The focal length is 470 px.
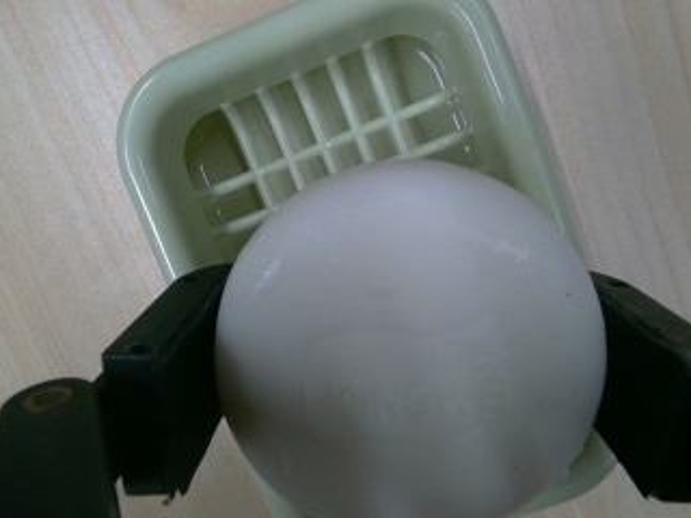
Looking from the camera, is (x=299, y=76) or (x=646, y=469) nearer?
(x=646, y=469)

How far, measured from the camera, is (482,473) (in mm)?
69

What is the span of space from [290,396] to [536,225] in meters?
0.04

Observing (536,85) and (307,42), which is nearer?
(307,42)

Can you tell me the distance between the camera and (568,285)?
6.8cm

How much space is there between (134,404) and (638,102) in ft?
0.45

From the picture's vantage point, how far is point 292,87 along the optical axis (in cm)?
10.7

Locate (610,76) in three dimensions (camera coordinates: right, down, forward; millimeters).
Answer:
(70, -48, 123)

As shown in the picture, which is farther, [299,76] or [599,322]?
[299,76]

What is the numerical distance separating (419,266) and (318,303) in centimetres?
1.5

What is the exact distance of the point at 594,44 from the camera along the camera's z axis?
122 millimetres

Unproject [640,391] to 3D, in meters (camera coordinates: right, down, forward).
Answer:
(0.045, 0.020, 0.071)

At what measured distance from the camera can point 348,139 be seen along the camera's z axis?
4.34 inches

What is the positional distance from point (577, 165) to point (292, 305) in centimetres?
9.8

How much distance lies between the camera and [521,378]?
67mm

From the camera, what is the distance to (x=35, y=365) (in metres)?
0.14

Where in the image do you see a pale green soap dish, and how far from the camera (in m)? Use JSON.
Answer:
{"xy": [152, 130], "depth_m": 0.099}

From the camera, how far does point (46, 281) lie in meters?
0.14
